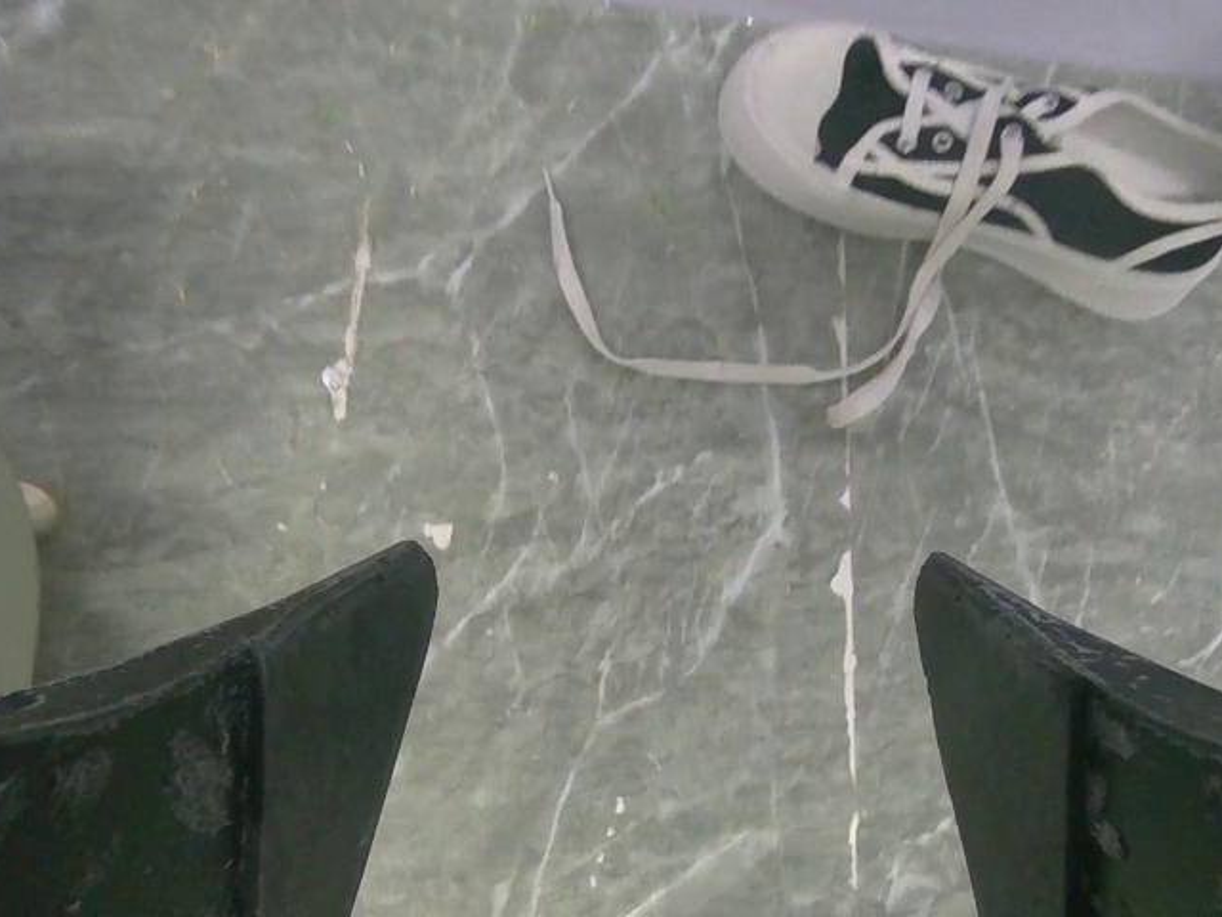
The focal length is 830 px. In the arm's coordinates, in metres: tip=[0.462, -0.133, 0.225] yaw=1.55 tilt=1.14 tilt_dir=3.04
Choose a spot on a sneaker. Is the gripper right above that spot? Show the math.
Sneaker: at (1049, 176)
Going straight down, the gripper lands at: (606, 623)
Offset right in the image: about 0.176 m
Offset up in the image: about 0.189 m
Image right, in the arm's axes = (cos(yaw), sin(yaw)) = (cos(1.55), sin(1.55)) = (0.021, 1.000)
Image up, in the arm's axes = (-sin(yaw), cos(yaw)) = (-1.000, 0.021)
Move = offset right * image right + offset up * image up = 0.176 * (0.021, 1.000) + 0.189 * (-1.000, 0.021) = (-0.185, 0.180) m
Goal = tip + move = (0.462, -0.133) + (-0.185, 0.180) = (0.277, 0.047) m
Length of the move = sqrt((-0.185)^2 + 0.180^2) = 0.258 m
Lined up (within 0.02 m)? 0.258 >= 0.02, so no
